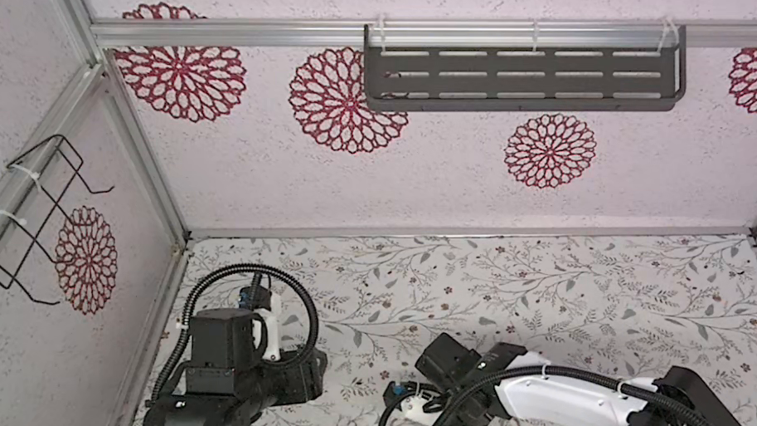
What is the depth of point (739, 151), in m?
1.15
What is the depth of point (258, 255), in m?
1.21
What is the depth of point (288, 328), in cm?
109.8
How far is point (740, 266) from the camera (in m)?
1.19
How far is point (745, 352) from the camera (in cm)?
106.6
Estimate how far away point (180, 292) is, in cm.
114.8
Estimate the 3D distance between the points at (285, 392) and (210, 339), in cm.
15.1
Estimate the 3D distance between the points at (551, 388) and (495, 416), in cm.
10.7
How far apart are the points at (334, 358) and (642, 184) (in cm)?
67.7
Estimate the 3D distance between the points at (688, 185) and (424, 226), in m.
0.53
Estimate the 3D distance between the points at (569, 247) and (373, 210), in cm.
39.8
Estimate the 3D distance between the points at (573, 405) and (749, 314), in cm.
66.8
